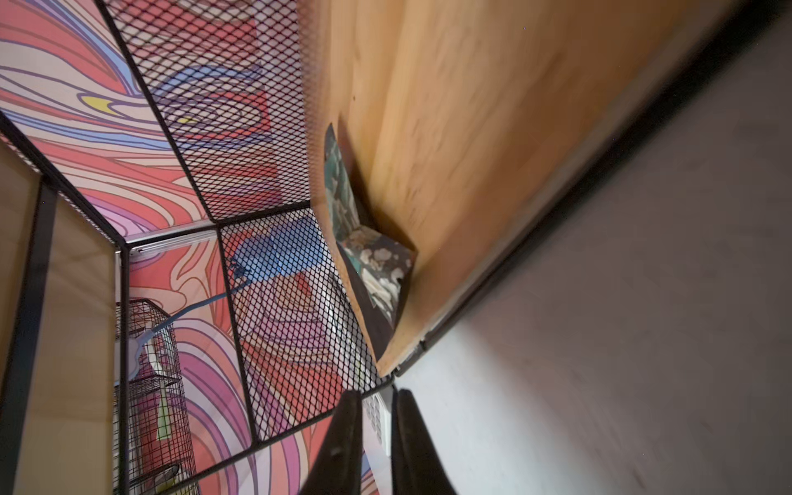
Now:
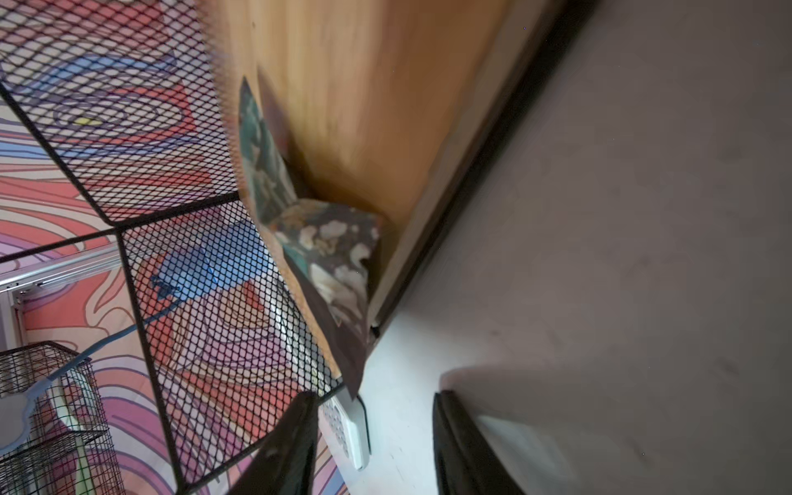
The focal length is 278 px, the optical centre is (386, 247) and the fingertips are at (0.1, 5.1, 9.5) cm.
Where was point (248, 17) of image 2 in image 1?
[350, 91]
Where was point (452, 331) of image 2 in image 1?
[493, 352]
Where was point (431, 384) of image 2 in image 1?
[467, 392]
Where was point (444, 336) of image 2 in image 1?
[484, 354]
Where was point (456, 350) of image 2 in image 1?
[493, 368]
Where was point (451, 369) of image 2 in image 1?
[486, 382]
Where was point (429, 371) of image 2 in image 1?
[466, 380]
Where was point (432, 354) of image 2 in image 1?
[471, 367]
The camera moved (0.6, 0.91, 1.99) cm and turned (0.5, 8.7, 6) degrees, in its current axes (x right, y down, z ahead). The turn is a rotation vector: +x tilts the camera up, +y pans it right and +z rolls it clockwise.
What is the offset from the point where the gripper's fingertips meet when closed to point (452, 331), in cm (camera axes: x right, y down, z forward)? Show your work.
Same point in image 1: (493, 352)
Lens distortion: small, but non-square pixels can throw off triangulation
Depth by eye ≈ 8.2 cm
Right of the camera ≈ 2.0 cm
Down from the camera ≈ 2.3 cm
From the fingertips = (right, down, depth) - fingertips = (2.0, 2.3, 8.2) - (0.1, 5.1, 9.5) = (1.9, -2.8, -1.3) cm
Would closing now pinch that exact spot? no
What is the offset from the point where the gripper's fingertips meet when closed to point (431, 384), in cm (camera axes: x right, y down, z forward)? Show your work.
Same point in image 1: (467, 392)
Lens distortion: small
With the camera's turn undone = (467, 392) rotated by (-0.5, -8.7, -6) degrees = (437, 383)
Disparity in x = 437 - 431 = 6 px, too small to triangulate
Depth by eye ≈ 10.4 cm
Right of the camera ≈ 1.7 cm
Down from the camera ≈ 4.8 cm
From the fingertips = (right, down, depth) - fingertips = (1.7, 4.8, 10.4) - (0.1, 5.1, 9.5) = (1.6, -0.3, 0.9) cm
Would closing now pinch that exact spot? maybe
